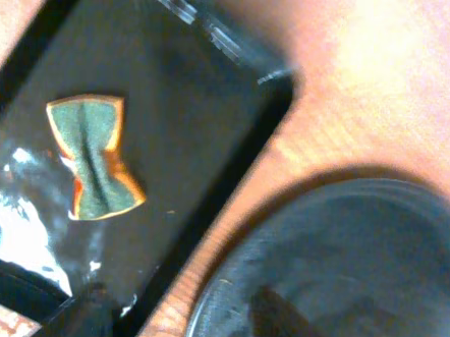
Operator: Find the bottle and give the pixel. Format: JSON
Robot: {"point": null}
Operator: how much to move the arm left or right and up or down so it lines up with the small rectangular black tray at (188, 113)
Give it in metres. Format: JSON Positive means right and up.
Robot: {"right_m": 0.007, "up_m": 0.002}
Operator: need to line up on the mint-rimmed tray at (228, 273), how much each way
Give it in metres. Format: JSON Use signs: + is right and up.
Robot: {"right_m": null, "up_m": null}
